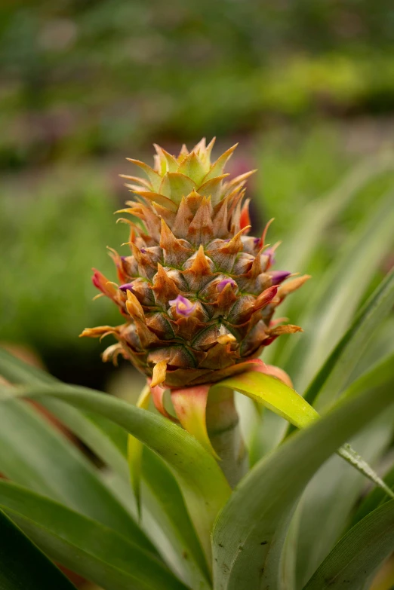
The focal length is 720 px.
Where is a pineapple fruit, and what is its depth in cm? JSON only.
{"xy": [192, 275], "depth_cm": 31.8}
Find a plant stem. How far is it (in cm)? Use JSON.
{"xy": [226, 434], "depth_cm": 34.4}
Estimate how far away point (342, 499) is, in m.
0.407
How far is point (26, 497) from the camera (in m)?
0.353
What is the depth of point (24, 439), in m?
0.423
